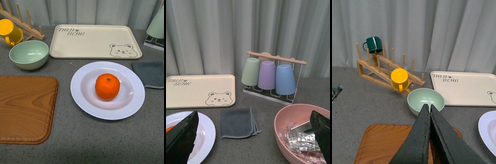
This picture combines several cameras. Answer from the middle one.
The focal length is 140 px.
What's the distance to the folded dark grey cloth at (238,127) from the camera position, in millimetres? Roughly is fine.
456 millimeters
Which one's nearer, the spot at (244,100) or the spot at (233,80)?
The spot at (244,100)
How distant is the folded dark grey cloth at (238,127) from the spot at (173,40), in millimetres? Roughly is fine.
555 millimeters
